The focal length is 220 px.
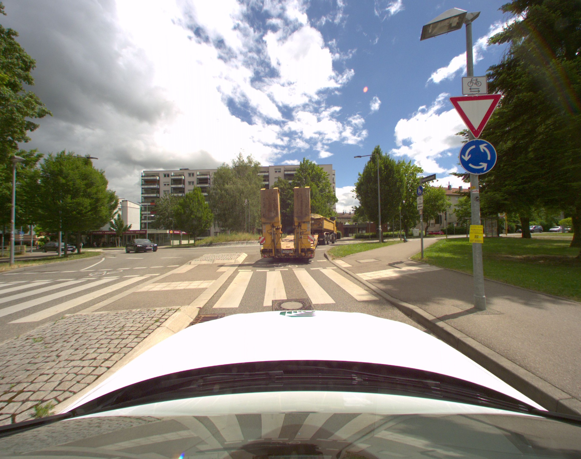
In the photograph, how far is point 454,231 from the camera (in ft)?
194

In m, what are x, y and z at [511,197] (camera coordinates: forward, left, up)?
(7.87, -7.84, 1.10)

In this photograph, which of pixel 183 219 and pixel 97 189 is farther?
pixel 183 219

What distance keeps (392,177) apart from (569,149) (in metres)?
13.2

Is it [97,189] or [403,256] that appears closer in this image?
[403,256]

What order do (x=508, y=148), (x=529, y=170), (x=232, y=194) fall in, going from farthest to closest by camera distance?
(x=232, y=194), (x=529, y=170), (x=508, y=148)

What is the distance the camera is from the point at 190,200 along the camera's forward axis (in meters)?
38.8

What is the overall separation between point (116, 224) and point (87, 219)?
111 feet

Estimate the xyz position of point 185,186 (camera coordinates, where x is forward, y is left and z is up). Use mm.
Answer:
(70545, 35306, 13316)

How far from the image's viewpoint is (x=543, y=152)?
7767 mm

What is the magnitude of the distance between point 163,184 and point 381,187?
238 feet

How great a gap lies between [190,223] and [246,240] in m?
19.6

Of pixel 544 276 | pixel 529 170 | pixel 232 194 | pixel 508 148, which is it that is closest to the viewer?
pixel 508 148

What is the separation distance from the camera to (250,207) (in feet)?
149

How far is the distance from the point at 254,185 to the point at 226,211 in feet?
29.5

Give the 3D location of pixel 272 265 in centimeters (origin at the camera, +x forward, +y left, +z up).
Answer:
(961, 96, -163)

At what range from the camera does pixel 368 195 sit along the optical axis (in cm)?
2211

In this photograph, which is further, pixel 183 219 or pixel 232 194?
pixel 232 194

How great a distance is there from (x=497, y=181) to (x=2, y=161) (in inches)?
920

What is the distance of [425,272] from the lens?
6.54 metres

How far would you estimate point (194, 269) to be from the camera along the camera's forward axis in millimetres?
8553

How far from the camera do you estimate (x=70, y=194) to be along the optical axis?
46.7 ft

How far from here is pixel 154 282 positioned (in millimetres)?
6549
